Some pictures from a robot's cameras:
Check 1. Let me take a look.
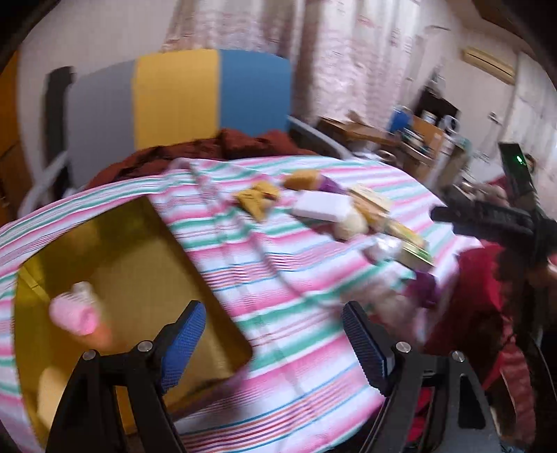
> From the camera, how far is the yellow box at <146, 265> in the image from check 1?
252 mm
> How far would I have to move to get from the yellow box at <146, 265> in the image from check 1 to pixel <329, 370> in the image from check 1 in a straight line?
260 mm
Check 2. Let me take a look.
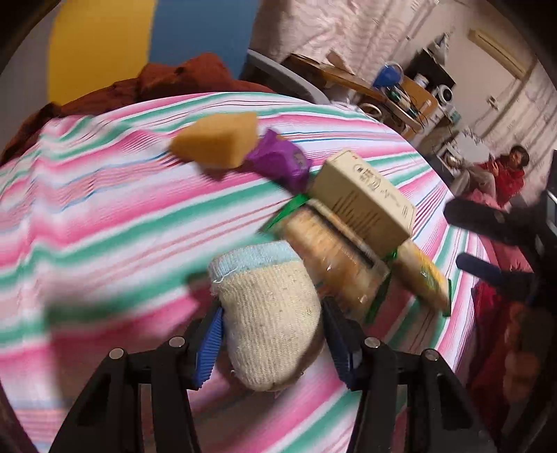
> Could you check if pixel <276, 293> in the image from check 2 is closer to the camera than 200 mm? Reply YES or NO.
YES
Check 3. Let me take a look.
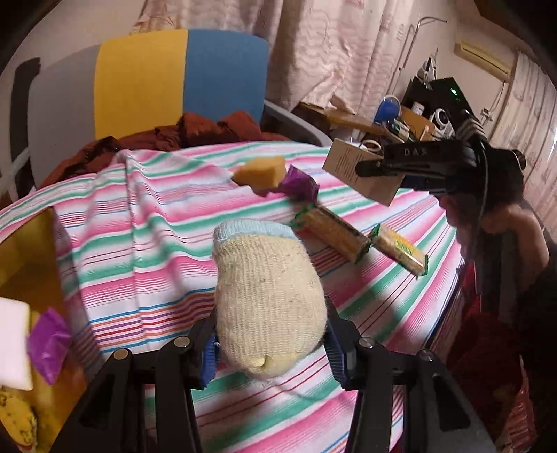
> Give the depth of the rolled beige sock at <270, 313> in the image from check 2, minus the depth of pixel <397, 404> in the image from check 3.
-50 mm
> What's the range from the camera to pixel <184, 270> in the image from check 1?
258 mm
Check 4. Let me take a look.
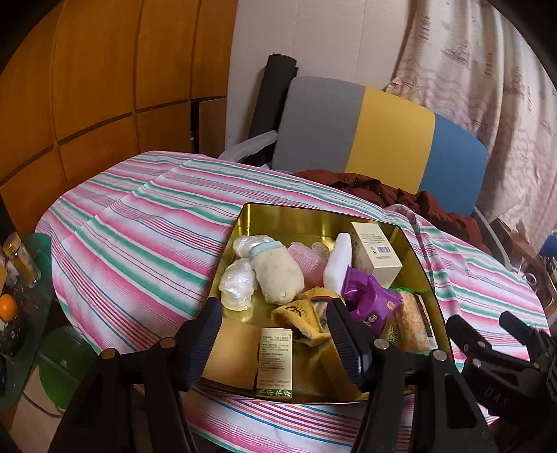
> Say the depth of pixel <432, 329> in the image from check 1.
238 mm
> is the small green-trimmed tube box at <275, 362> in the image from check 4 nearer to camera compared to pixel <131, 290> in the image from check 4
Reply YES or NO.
YES
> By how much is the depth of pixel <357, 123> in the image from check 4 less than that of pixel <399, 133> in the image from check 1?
636 mm
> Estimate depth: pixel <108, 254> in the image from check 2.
115 mm
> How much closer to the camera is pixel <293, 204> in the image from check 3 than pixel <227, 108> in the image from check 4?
939 mm
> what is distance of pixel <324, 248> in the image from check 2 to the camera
157 mm
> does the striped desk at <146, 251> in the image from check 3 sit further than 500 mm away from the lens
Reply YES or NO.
NO
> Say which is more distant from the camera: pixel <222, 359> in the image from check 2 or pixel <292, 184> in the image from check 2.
pixel <292, 184> in the image from check 2
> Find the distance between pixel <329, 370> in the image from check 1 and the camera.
192 mm
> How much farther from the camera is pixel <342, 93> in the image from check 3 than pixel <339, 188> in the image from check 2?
873 mm
